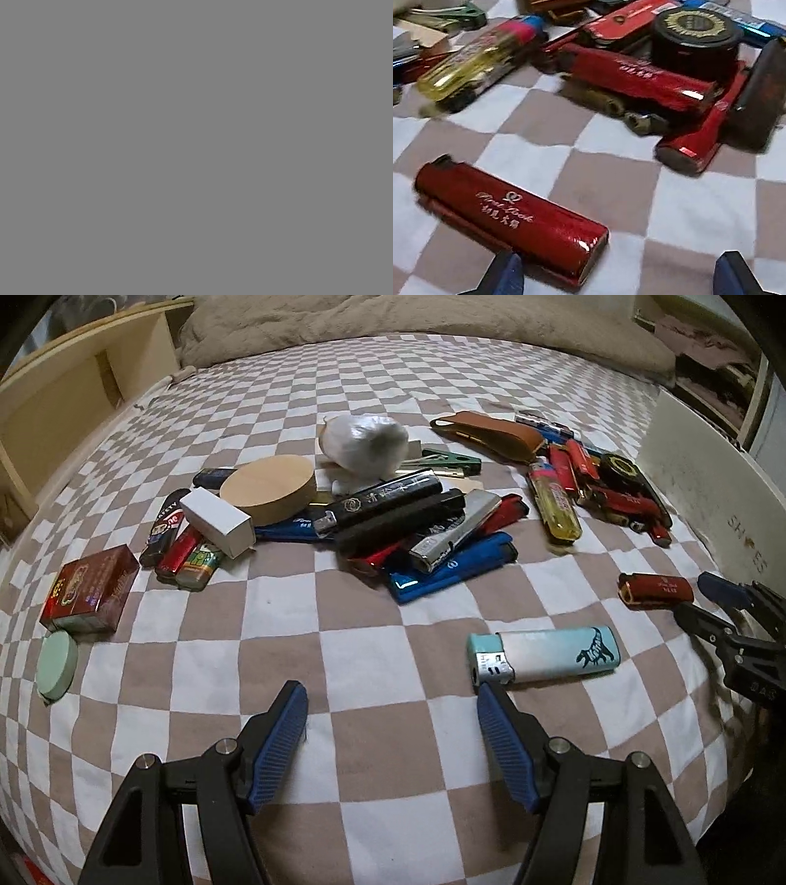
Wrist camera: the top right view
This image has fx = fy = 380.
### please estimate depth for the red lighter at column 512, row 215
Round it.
12 cm.

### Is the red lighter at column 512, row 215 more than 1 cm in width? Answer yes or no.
Yes.

